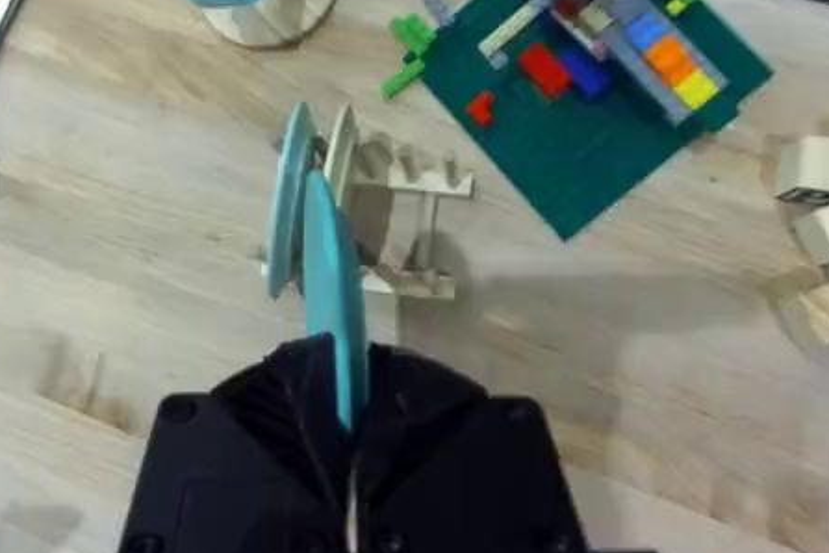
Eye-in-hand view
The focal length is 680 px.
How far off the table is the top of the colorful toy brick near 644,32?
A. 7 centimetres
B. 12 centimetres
A. 7 centimetres
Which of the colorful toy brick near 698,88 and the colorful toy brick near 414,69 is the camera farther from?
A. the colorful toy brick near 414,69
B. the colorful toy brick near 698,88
A. the colorful toy brick near 414,69
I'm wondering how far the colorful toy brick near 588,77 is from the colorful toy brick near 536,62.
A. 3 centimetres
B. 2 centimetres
A. 3 centimetres
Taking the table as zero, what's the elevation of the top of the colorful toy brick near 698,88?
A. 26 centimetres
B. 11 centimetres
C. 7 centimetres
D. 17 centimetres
C. 7 centimetres
